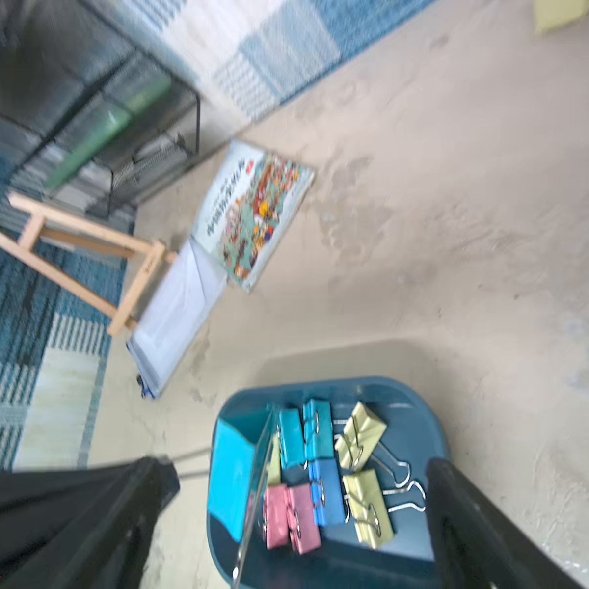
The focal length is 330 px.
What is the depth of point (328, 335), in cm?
39.7
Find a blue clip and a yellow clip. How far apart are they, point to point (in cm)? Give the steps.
Blue clip: at (324, 471), depth ≈ 32.9 cm
Yellow clip: at (363, 428), depth ≈ 31.3 cm
Gap in the image plane ≈ 5.8 cm
Depth gap = 32.9 − 31.3 = 1.6 cm
Distance = √(gap in the image plane² + depth gap²) = √(5.8² + 1.6²) = 6.0 cm
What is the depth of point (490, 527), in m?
0.069
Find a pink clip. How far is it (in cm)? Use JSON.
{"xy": [305, 532], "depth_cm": 32.5}
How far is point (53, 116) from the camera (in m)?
0.646
